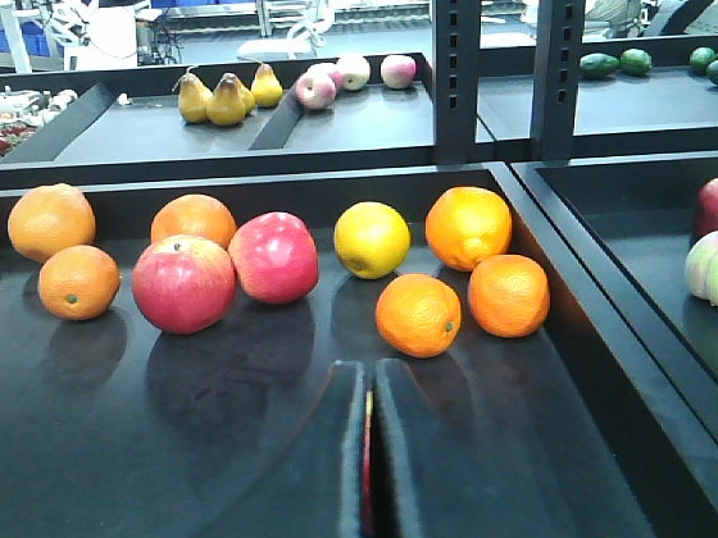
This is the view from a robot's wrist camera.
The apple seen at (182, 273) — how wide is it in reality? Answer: 3.6 inches wide.
